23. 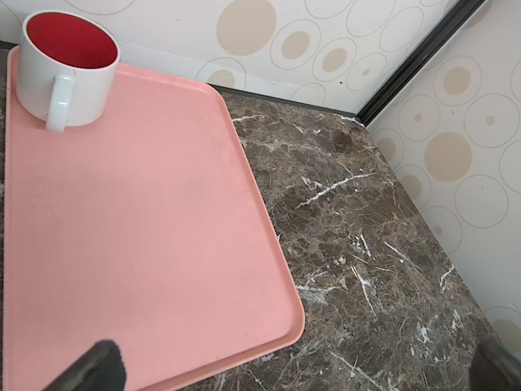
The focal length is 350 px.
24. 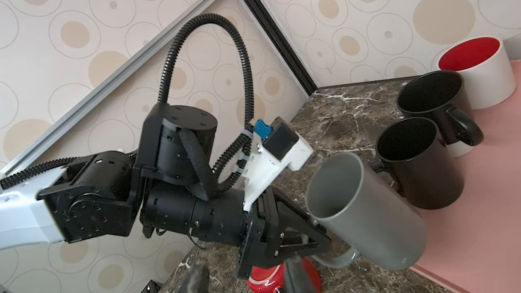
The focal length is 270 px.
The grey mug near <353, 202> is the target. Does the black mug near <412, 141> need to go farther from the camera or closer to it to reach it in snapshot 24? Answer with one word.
closer
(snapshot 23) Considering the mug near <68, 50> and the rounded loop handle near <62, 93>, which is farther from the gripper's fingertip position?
the mug
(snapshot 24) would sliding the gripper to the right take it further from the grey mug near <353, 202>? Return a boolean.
false
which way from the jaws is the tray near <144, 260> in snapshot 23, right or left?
left
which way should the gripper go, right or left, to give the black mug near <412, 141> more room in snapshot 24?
left
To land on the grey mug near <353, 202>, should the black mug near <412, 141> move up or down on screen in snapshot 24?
down
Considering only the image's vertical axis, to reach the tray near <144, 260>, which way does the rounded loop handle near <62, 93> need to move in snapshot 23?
down
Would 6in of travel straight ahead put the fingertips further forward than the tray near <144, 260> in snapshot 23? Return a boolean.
false
